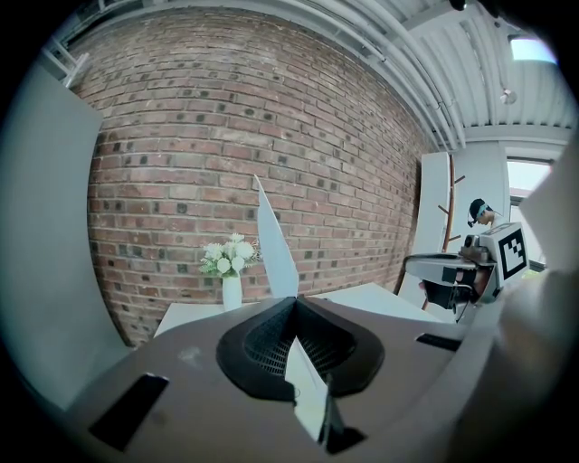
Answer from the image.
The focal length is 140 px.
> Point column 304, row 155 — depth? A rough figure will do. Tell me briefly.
About 561 millimeters.
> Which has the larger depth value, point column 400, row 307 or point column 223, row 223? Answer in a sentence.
Point column 400, row 307 is the farther one.
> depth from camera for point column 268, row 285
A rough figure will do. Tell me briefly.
Looks like 598 millimeters.
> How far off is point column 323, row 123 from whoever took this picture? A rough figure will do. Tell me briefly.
Close to 567 millimeters.
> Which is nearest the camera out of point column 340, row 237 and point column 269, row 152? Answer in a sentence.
I'd say point column 269, row 152.
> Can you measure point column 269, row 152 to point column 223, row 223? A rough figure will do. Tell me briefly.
Roughly 332 millimeters.
